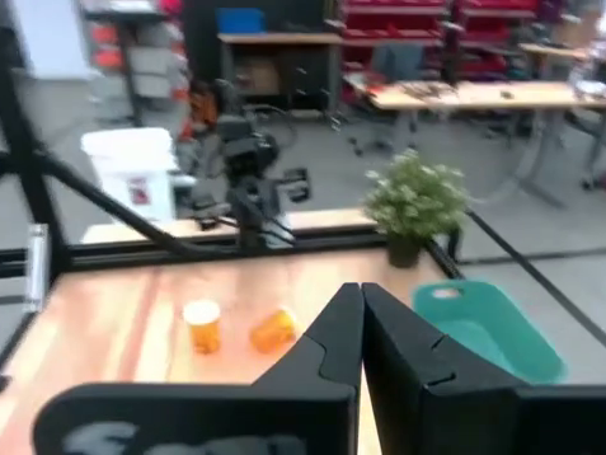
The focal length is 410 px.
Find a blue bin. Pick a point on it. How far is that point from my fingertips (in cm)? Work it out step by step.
Where the fingertips would meet: at (357, 298), depth ≈ 10.9 cm
Blue bin: at (238, 20), depth ≈ 407.7 cm
Ahead = object depth - fingertip depth = 407.7 - 10.9 = 396.8 cm
Right of the fingertips ≈ -80.4 cm
Down from the fingertips ≈ -209.6 cm
Total distance = √(ahead² + right² + down²) = √(396.8² + (-80.4)² + (-209.6)²) = 455.9 cm
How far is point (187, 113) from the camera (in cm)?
315.1
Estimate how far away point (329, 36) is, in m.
4.124
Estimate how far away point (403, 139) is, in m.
3.026
